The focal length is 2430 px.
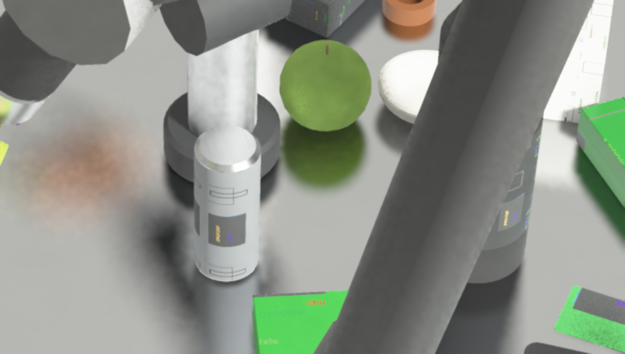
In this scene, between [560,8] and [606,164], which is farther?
[606,164]

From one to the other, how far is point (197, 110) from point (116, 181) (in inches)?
3.86

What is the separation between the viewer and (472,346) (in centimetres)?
196.0

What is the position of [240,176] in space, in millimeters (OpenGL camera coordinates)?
(-57, 0, -1914)

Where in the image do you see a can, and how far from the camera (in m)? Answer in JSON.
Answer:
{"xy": [226, 202], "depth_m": 1.931}

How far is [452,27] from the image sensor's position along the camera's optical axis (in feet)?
4.69

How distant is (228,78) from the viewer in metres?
2.01

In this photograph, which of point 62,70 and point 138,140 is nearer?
point 62,70

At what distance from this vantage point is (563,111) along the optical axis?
2.14m

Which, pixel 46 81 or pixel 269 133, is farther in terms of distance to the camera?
pixel 269 133

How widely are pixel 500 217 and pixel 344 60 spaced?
226mm

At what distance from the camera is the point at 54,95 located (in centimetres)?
215.3

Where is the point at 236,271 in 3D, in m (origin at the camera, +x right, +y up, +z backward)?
(-0.062, -0.078, -1.990)

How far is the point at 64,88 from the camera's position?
7.087 ft

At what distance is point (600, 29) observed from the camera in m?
2.13

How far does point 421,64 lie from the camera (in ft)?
7.14

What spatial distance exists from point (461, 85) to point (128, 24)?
0.675 feet

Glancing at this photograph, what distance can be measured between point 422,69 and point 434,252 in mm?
659
